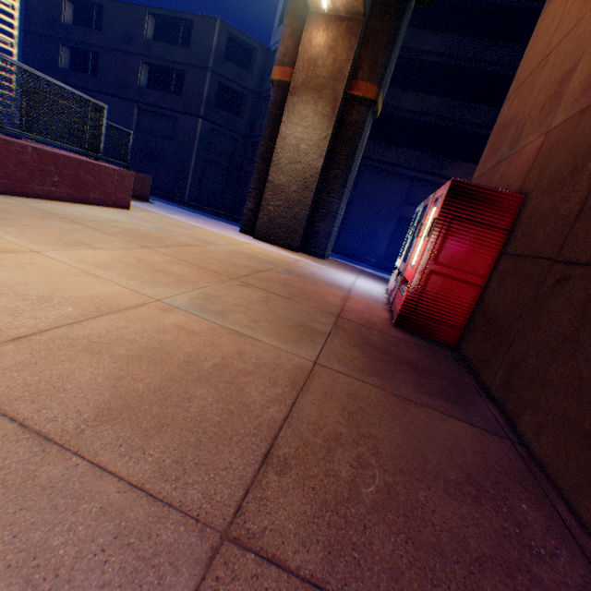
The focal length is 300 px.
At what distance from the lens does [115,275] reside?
9.76ft

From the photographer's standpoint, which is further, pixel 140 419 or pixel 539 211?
pixel 539 211

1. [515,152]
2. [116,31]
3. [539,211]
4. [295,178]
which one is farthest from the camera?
[116,31]

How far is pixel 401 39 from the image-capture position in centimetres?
838

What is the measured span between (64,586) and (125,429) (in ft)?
1.82

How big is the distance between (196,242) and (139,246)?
165cm

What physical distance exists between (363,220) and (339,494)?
19.5 metres

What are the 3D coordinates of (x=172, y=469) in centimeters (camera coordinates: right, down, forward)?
(-49, 69, 117)

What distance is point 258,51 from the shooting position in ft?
68.7

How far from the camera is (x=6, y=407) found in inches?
47.9

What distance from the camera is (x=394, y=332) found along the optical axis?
3850 millimetres

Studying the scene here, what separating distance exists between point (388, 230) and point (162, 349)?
19.0 m

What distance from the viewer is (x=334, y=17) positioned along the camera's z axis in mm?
7684

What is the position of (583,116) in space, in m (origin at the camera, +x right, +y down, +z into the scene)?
(2.77, -1.72, 2.85)

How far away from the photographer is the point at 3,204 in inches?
175

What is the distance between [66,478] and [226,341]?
135 centimetres

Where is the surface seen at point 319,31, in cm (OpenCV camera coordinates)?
(65, -699, 784)

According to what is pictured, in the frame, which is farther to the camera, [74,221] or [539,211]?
[74,221]

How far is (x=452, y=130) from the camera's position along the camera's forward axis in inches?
674

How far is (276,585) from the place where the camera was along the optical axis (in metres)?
0.90

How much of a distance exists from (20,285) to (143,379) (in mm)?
1480

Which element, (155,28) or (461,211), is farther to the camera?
(155,28)

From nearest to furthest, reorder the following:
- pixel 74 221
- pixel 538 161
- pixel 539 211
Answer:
pixel 539 211 < pixel 538 161 < pixel 74 221
